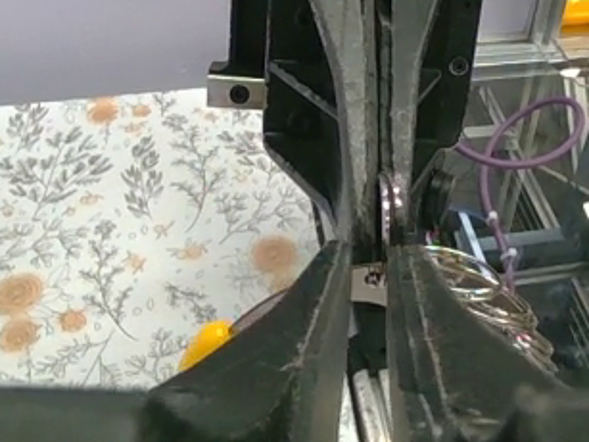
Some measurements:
depth from camera for the surface at (x=321, y=193)
(in mm)
187 mm
is the surface at (x=116, y=279) further away than 300 mm from cam
yes
Length of the straight line joining the surface at (x=8, y=175) and the surface at (x=116, y=279) (mm)?
170 mm
Say which is nearer to the lens: the surface at (x=574, y=281) or the surface at (x=70, y=123).
the surface at (x=574, y=281)
Estimate depth: the surface at (x=530, y=281). (in mm)
604 mm
If I'm looking through this camera, how far away is the surface at (x=8, y=175) (mm)?
708 mm
